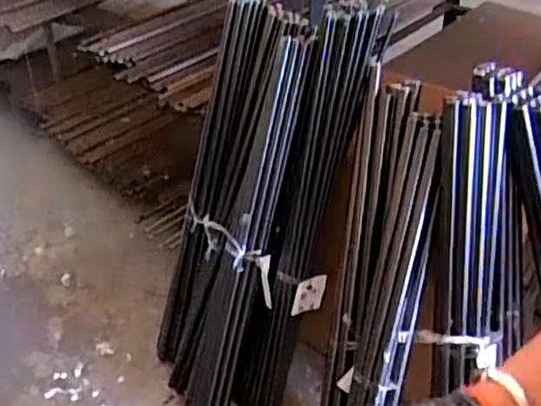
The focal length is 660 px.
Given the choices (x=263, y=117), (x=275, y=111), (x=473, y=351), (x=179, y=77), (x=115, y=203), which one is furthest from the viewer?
(x=115, y=203)

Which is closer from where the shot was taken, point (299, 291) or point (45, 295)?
point (299, 291)

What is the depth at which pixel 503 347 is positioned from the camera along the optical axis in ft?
3.85

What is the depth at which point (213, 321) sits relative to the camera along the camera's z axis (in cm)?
150.1

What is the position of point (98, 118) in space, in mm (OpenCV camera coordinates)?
(-620, -303, 2331)

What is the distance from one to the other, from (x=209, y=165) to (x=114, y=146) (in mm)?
857

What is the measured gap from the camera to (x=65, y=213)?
2.13 m

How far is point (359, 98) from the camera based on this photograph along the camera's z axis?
1292 mm

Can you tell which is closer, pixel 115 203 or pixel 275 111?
pixel 275 111

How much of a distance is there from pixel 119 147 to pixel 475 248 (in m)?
1.38

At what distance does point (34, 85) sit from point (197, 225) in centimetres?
145.2

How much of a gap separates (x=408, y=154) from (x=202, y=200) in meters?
0.50

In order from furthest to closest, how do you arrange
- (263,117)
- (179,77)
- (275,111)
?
(179,77)
(263,117)
(275,111)

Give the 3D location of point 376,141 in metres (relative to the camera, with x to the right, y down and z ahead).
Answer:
(0.192, -0.111, 1.217)

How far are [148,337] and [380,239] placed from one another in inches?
30.35

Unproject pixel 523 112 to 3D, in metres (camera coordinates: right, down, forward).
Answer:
(0.407, -0.146, 1.090)

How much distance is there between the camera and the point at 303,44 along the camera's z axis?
1257mm

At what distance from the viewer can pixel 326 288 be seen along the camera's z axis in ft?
4.69

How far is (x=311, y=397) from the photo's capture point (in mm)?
1594

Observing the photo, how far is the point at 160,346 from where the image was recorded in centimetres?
164.3

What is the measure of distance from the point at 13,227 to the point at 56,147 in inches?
15.21

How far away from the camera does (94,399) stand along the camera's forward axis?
1.57m

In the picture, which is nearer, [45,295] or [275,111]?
[275,111]
